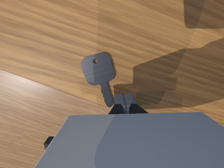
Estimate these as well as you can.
- distance between the surface at (185,32) and the key @ (99,73): 85 mm
- the key @ (99,73) depth (from camera): 104 mm
- distance between the surface at (66,25) and the surface at (20,17): 37 mm
- the surface at (47,38) observed depth: 95 mm
